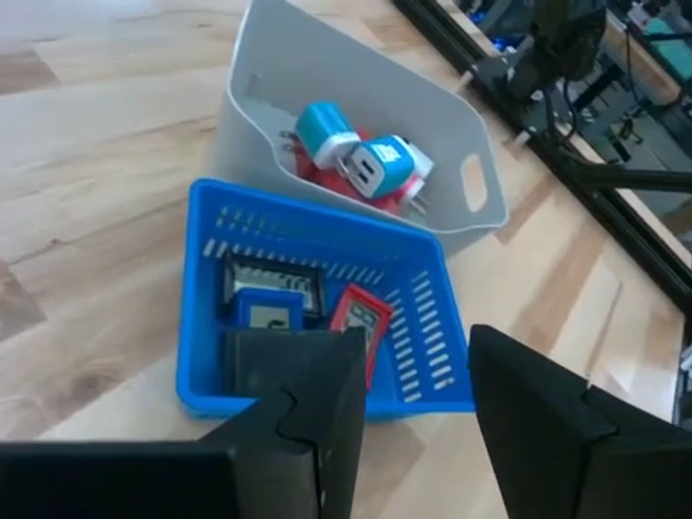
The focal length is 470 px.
**need to line the fingers up with the grey tray at (472,188), which way, left or right?**
Right

**how far ahead of the gripper tips is the grey tray at (472,188) along its axis
In cm, please.**
Roughly 27.7 centimeters

**Say how far the tool tip is from the blue tray at (420,346). In cm, please.**
Roughly 17.9 centimeters

